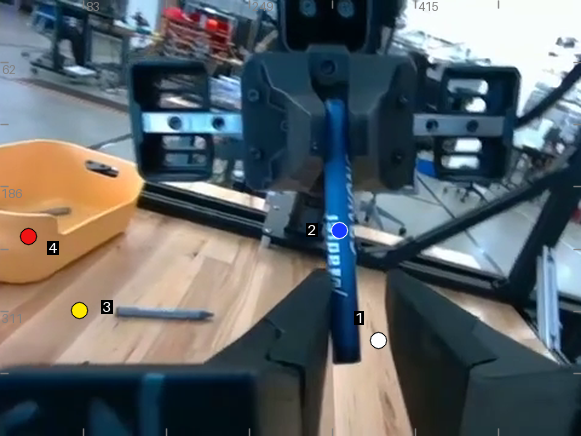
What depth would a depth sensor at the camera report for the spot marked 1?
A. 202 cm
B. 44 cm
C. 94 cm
B.
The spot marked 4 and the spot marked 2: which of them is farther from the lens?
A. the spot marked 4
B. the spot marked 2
A.
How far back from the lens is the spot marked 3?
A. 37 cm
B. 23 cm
A.
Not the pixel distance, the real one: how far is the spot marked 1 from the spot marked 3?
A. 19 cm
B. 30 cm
B.
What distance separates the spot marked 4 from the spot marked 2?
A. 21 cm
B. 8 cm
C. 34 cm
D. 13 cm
C.
